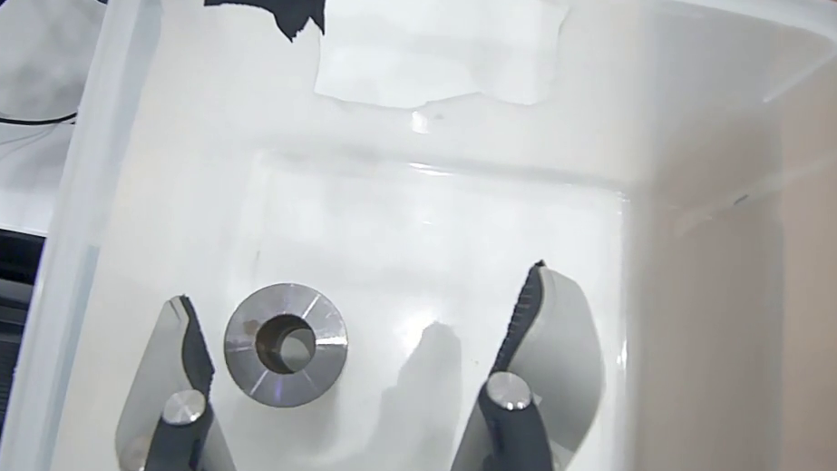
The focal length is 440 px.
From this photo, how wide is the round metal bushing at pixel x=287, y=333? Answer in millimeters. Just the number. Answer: 37
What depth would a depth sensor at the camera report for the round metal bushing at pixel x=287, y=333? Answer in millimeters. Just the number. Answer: 137
